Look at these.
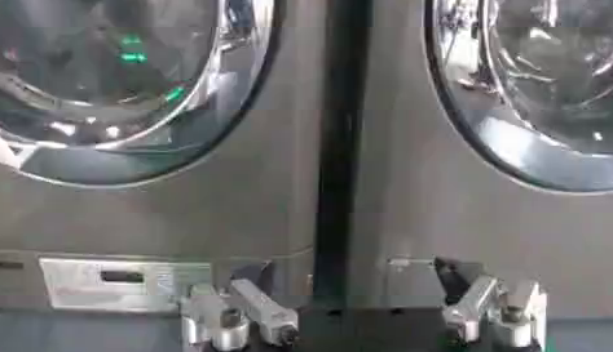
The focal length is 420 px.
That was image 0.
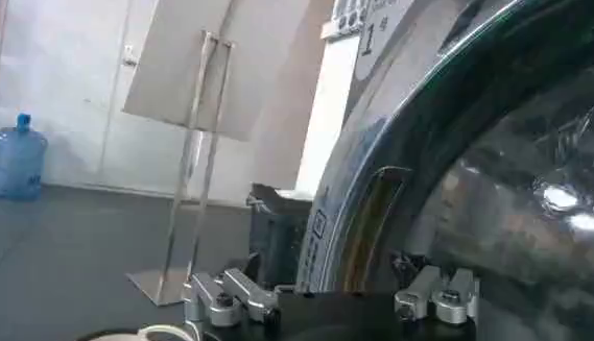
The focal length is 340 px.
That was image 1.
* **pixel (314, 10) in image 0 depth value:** 63 centimeters
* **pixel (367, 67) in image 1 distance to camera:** 34 centimeters
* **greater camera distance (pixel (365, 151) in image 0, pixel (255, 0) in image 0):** pixel (365, 151) in image 0
